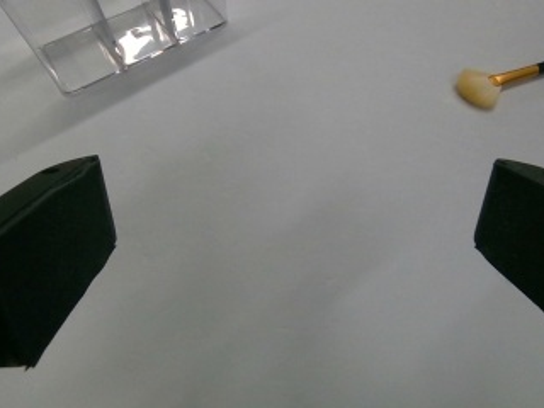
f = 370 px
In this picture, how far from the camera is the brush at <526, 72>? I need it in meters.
0.242
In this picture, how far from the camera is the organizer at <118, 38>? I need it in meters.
0.229
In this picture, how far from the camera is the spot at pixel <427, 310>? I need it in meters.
0.175
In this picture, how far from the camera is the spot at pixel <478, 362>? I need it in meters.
0.164
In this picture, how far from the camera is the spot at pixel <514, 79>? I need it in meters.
0.241
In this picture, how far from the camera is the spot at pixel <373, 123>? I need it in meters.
0.228
